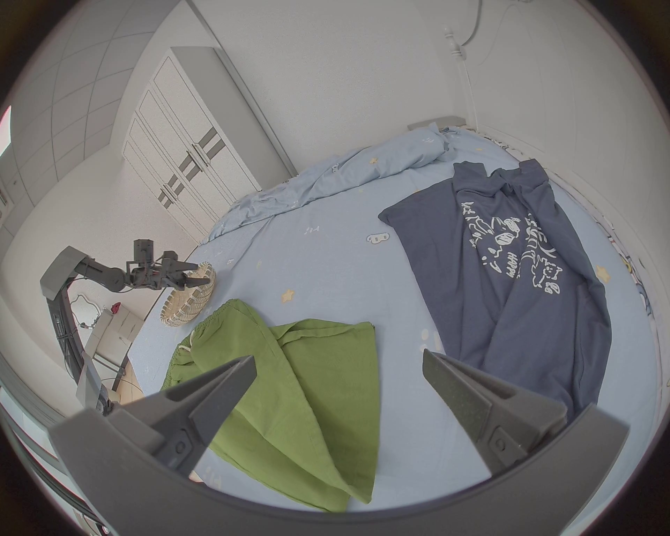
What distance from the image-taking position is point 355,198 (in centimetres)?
57.9

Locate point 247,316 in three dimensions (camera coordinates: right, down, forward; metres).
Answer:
(-0.189, 0.105, 0.365)

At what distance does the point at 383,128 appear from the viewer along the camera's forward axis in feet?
4.034

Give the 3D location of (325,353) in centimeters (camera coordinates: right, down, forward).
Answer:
(-1.3, 12.9, 25.9)

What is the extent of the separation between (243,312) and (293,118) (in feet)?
5.589

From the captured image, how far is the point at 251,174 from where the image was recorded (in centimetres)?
126.4

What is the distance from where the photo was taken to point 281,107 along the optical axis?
122.4cm

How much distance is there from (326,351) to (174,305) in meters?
0.695

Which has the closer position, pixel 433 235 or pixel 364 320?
pixel 364 320

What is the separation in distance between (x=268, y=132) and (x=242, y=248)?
1402mm

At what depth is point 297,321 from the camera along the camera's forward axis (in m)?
0.306

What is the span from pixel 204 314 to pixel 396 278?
56.9cm

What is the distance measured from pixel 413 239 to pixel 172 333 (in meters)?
0.849

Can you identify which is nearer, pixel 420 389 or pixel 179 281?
pixel 420 389

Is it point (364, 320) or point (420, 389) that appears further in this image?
point (364, 320)

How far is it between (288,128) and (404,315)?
182.6cm

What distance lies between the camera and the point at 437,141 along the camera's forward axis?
515mm

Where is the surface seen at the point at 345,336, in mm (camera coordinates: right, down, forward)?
(17, 103, 265)

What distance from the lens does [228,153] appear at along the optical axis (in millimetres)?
1134

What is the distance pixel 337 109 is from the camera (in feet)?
3.899

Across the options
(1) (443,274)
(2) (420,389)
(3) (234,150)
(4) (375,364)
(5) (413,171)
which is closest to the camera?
(2) (420,389)

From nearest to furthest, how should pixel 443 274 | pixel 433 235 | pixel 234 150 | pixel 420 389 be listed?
1. pixel 420 389
2. pixel 443 274
3. pixel 433 235
4. pixel 234 150

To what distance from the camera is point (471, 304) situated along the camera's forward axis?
0.677ft
